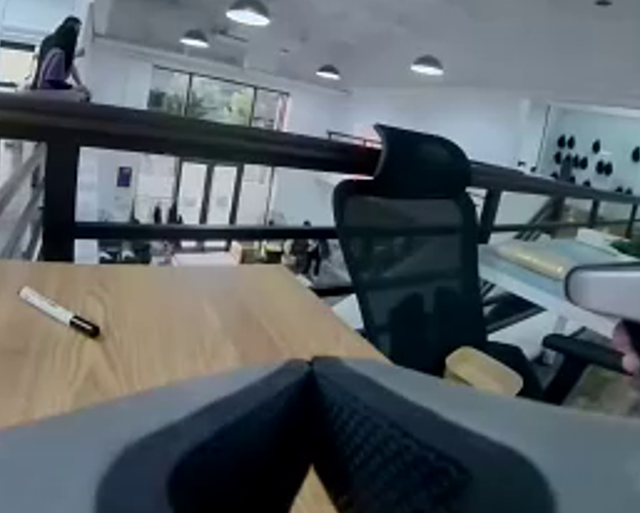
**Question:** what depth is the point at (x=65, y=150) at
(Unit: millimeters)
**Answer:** The distance between the camera and the point at (x=65, y=150) comes out to 578 mm.

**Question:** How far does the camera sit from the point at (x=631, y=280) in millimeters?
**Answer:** From the lens, the point at (x=631, y=280) is about 151 mm away.

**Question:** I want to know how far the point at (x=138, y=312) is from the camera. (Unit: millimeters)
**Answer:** Along the camera's viewing axis, the point at (x=138, y=312) is 499 mm out.

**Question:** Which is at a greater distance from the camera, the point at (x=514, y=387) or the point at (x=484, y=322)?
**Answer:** Of the point at (x=514, y=387) and the point at (x=484, y=322), the more remote from the camera is the point at (x=484, y=322).

